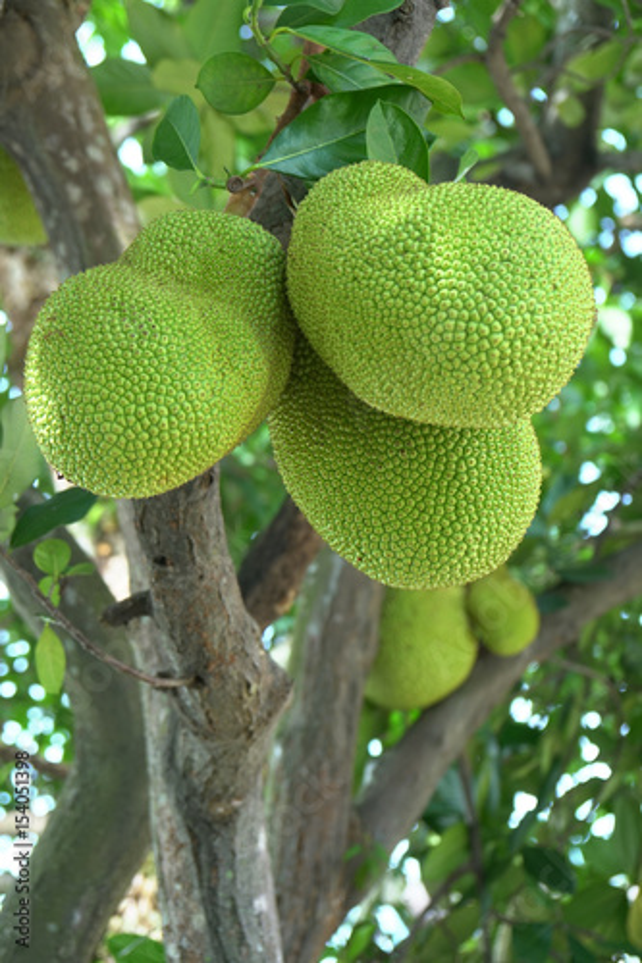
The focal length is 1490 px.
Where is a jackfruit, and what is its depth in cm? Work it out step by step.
Position in the image: (438, 293)
Endpoints: (295, 232), (581, 355)
Apparent size = sqrt((581 - 295)^2 + (355 - 232)^2) = 311 px
Actual size: about 26.8 cm
Depth = focal length * actual size / apparent size = 1490 * 26.8 / 311 = 128.4 cm
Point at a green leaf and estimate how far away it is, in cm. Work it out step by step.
Position in the image: (332, 131)
Endpoints: (257, 166), (413, 91)
Apparent size = sqrt((413 - 257)^2 + (166 - 91)^2) = 173 px
Actual size: about 17.1 cm
Depth = focal length * actual size / apparent size = 1490 * 17.1 / 173 = 147.3 cm
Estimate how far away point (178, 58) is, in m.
1.946
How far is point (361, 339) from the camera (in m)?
1.300
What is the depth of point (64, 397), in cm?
126.8
